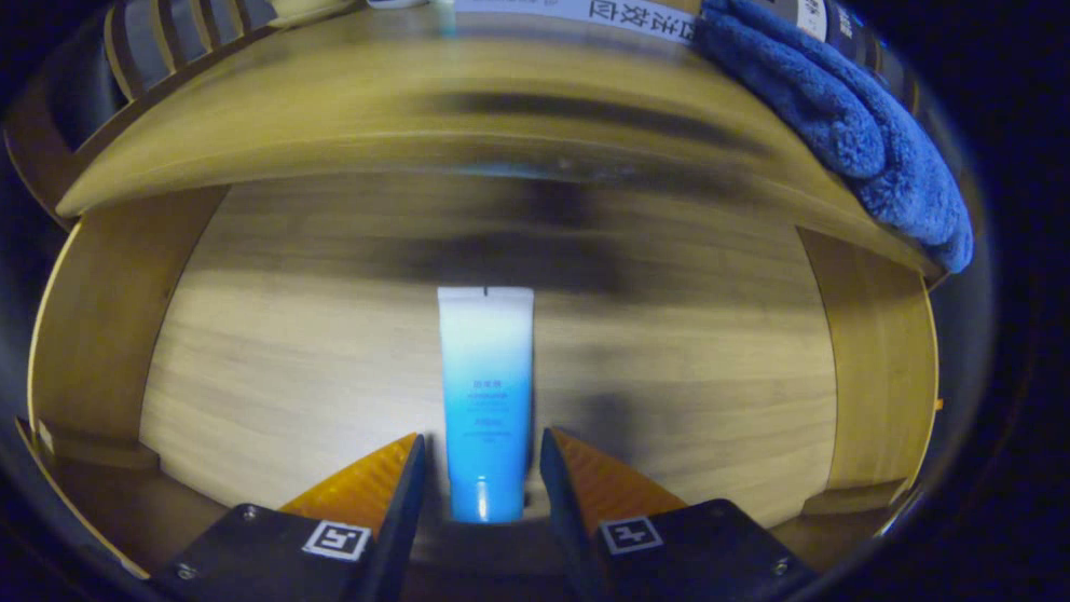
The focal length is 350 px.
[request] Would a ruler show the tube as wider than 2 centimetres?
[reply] yep
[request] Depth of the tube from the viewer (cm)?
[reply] 14.4
